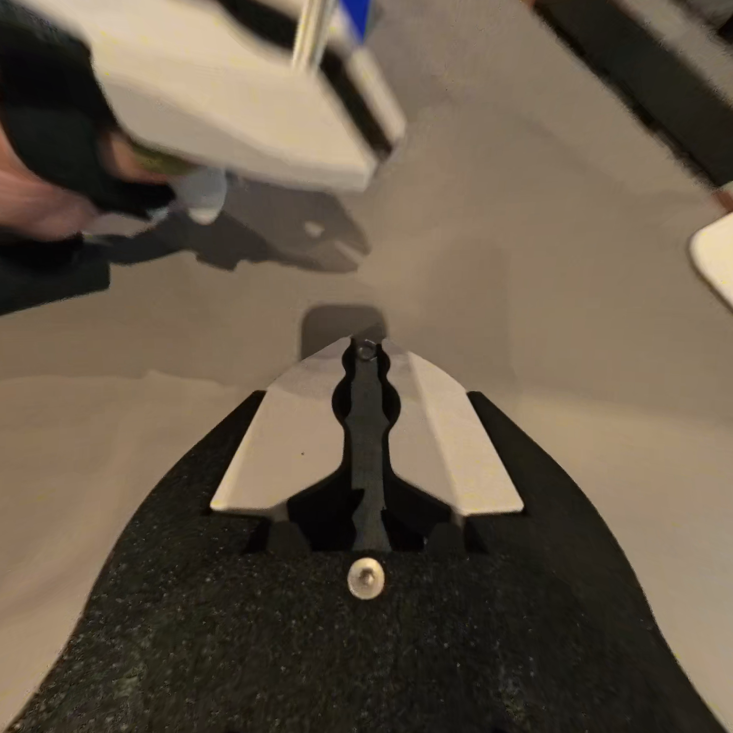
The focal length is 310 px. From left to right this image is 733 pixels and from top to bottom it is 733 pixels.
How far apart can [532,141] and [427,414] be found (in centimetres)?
26.9

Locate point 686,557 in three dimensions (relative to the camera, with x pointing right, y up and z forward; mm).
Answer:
(165, -98, 158)

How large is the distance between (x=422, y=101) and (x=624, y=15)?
0.272 m

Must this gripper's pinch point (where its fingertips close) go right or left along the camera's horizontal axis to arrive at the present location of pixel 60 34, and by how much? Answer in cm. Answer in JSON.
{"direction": "left", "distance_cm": 5.4}

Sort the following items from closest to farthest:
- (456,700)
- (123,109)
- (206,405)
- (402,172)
(456,700) → (123,109) → (206,405) → (402,172)

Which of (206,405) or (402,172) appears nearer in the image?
(206,405)

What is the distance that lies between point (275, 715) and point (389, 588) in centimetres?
1.9

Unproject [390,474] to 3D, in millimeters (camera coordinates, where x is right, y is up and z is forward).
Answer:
(5, -24, 69)

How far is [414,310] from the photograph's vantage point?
0.185 m

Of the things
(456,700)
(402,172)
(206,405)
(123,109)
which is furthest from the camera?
(402,172)

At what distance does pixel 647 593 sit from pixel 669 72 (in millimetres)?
436

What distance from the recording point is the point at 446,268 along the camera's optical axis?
0.197 metres

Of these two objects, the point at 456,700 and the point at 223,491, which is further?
the point at 223,491

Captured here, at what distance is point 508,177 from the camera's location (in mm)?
226

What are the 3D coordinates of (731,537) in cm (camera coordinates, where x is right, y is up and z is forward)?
(19.4, -9.1, 16.4)

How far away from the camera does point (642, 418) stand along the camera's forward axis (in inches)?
7.09

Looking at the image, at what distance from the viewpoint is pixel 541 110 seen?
25.3cm

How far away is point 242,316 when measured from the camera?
172mm

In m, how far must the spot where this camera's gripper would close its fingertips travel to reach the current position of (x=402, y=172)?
0.148

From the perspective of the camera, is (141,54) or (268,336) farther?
(268,336)

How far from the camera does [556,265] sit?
0.680ft

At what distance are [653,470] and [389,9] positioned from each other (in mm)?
408

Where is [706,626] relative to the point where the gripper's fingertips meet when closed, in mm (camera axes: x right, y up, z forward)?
(164, -136, 6)

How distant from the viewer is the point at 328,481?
0.223ft

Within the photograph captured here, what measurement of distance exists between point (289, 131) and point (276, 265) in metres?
0.123

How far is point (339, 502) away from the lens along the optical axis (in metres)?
0.072

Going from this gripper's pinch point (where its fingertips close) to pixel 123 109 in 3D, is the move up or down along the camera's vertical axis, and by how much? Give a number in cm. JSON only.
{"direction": "up", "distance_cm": 4.2}
